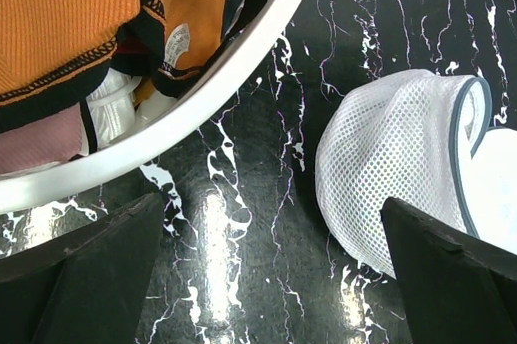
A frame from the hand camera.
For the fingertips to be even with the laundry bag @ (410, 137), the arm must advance 10.4cm.
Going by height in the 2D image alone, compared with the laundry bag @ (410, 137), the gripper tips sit lower.
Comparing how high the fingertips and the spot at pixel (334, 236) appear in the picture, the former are higher.
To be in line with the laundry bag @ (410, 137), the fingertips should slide 9.4cm right.
